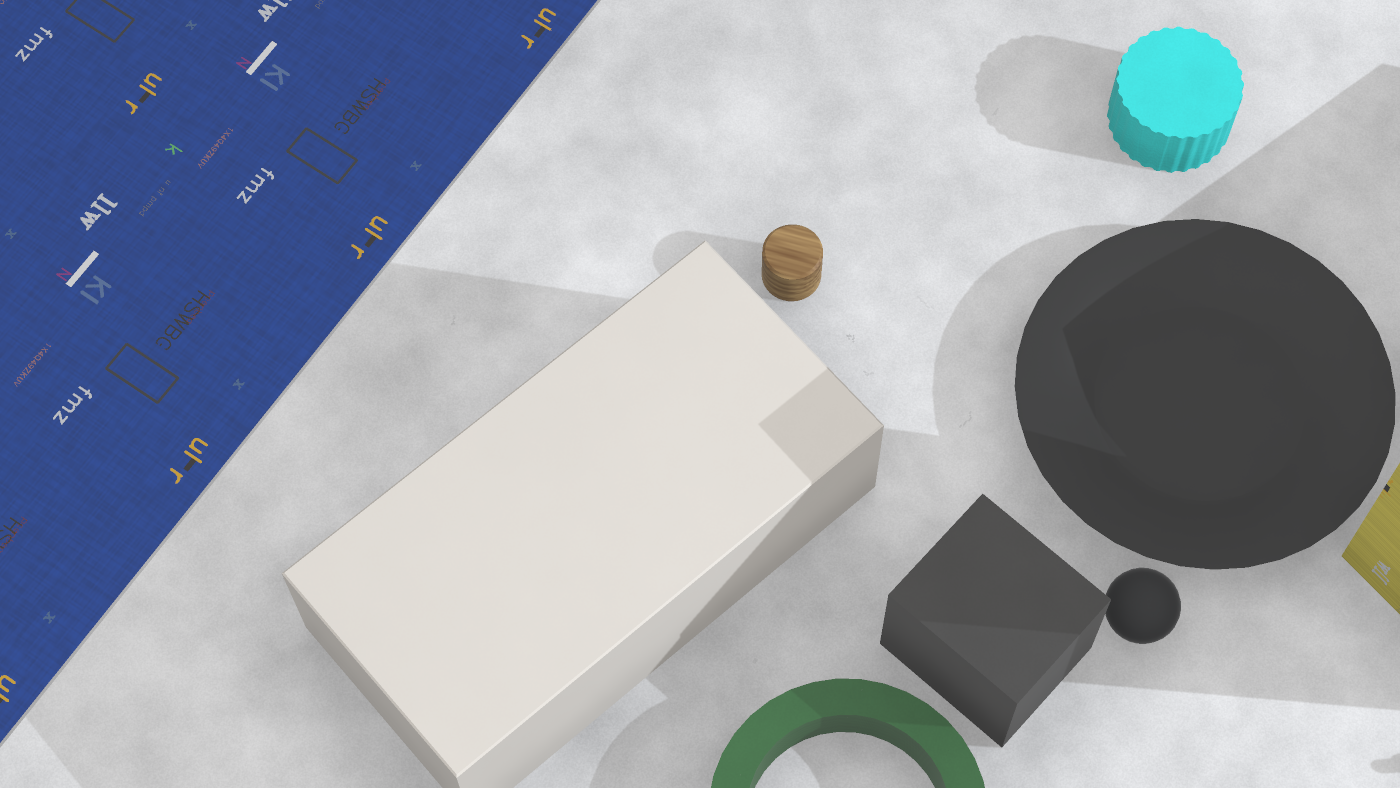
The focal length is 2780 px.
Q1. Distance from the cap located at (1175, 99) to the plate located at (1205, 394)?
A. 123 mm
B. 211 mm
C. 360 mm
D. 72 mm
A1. A. 123 mm

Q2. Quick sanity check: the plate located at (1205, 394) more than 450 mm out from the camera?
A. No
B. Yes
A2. B. Yes

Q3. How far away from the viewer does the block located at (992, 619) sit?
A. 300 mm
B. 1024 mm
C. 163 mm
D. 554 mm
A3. B. 1024 mm

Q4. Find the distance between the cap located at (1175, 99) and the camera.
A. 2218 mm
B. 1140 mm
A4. B. 1140 mm

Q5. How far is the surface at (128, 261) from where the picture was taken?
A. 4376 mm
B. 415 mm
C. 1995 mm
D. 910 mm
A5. C. 1995 mm

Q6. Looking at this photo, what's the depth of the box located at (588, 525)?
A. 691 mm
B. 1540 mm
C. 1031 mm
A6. C. 1031 mm

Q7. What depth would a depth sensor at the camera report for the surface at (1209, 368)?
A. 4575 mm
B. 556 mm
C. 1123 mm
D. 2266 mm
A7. C. 1123 mm

